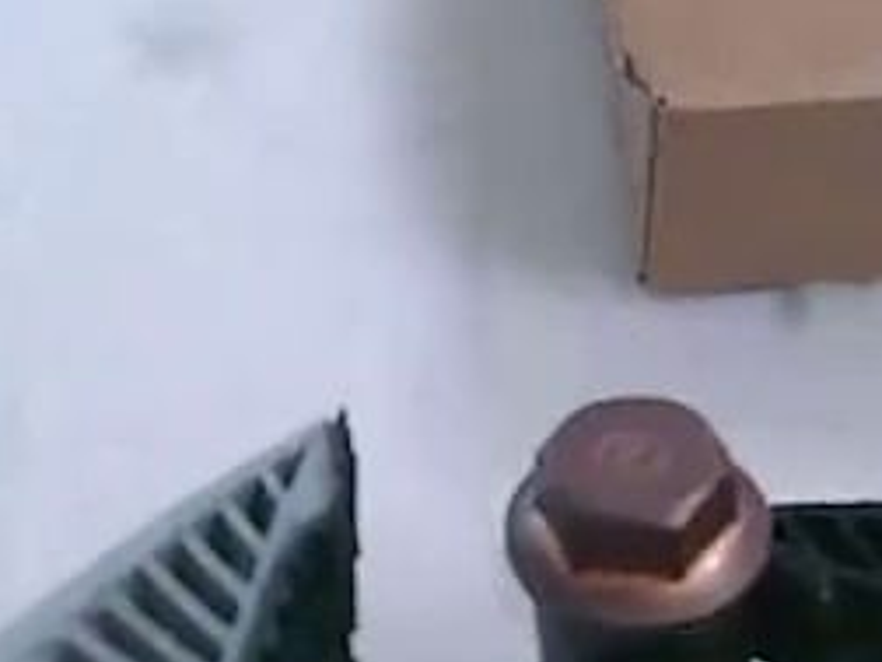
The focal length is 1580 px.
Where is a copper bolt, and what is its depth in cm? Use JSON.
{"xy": [638, 527], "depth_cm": 11.5}
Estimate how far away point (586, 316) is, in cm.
20.8
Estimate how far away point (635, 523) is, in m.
0.115
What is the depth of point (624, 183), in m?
0.217
